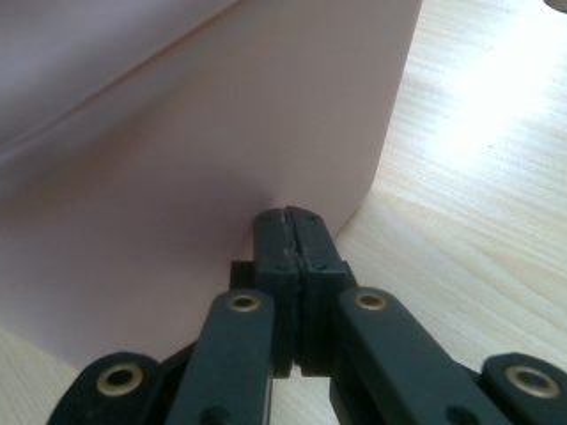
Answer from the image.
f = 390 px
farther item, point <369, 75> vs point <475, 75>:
point <475, 75>
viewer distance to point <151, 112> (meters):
0.063
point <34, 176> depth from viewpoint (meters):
0.056
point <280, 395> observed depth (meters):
0.141
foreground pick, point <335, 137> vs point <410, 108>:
point <335, 137>
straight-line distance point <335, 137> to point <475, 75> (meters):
0.182
